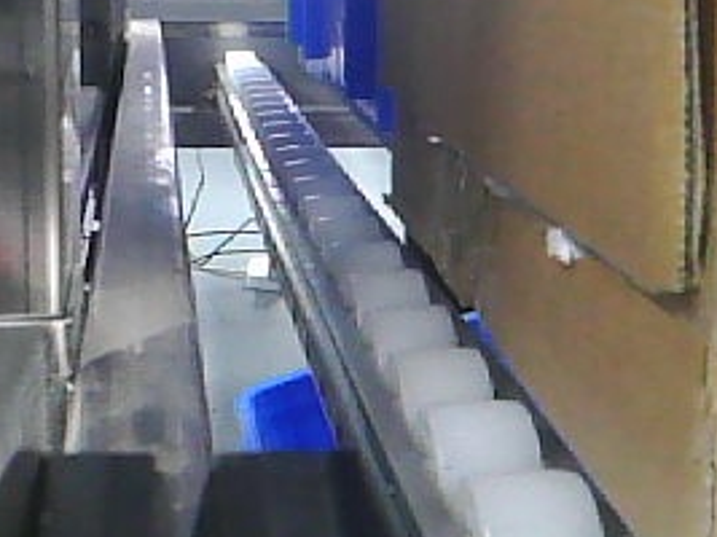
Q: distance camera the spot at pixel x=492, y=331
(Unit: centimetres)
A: approximately 34.4 centimetres
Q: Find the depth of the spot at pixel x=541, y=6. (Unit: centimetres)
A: approximately 27.1 centimetres
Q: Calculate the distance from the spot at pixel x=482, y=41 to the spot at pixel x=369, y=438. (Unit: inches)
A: approximately 4.1 inches
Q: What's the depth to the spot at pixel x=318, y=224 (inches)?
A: approximately 20.7 inches
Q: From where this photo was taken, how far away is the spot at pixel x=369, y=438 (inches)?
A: approximately 13.6 inches
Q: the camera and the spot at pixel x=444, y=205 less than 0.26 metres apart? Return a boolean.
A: false
